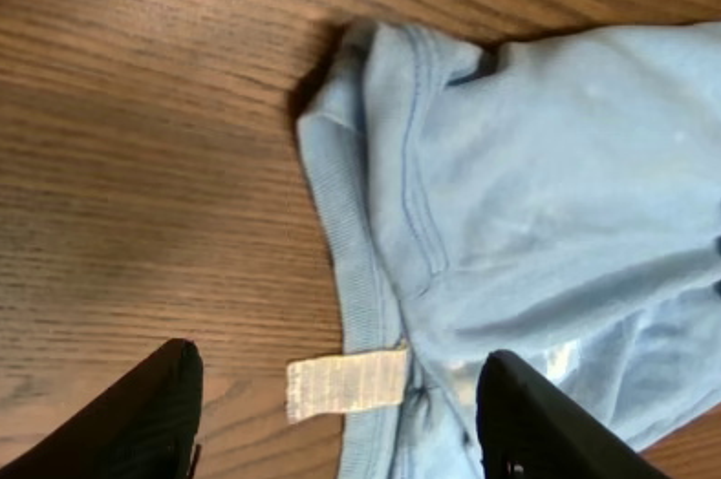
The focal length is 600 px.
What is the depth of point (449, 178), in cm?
21.2
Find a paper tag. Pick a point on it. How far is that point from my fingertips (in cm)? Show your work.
Where the fingertips would meet: at (338, 372), depth ≈ 9.5 cm
Paper tag: at (339, 383), depth ≈ 23.1 cm
Forward = object depth − fingertip depth = 23.1 − 9.5 = 13.6 cm
Right of the fingertips ≈ -0.1 cm
Down from the fingertips ≈ 5.2 cm
Total distance = √(forward² + right² + down²) = √(13.6² + (-0.1)² + 5.2²) = 14.6 cm
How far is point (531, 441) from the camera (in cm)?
7.1
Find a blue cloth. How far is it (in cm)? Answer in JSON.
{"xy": [621, 198], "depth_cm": 25.0}
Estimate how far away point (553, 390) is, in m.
0.077
